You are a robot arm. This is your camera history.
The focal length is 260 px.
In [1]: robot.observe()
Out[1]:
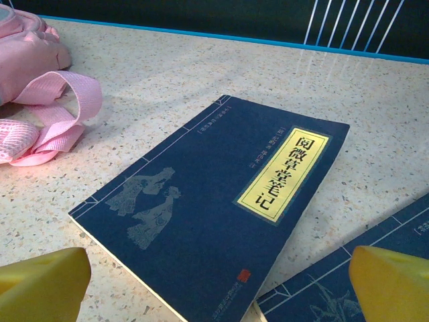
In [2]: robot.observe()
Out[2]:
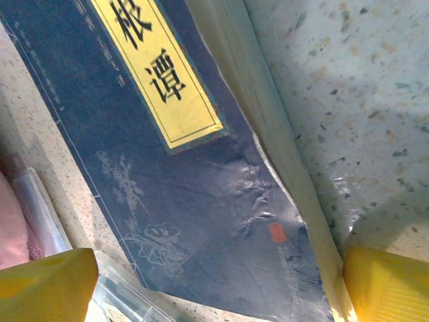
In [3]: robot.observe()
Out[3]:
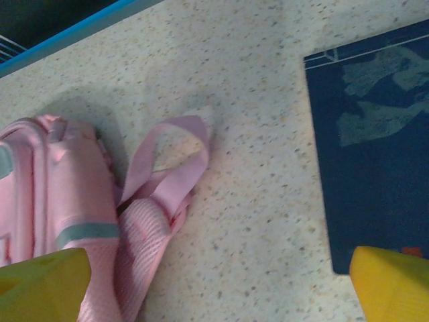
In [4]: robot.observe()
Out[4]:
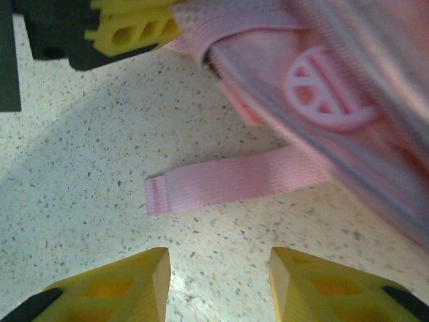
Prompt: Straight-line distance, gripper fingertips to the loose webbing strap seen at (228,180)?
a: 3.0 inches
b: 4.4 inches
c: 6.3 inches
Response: a

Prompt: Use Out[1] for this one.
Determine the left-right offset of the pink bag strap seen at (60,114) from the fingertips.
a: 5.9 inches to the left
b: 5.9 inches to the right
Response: a

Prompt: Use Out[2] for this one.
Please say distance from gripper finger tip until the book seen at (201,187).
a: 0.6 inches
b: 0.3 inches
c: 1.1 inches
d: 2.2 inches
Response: c

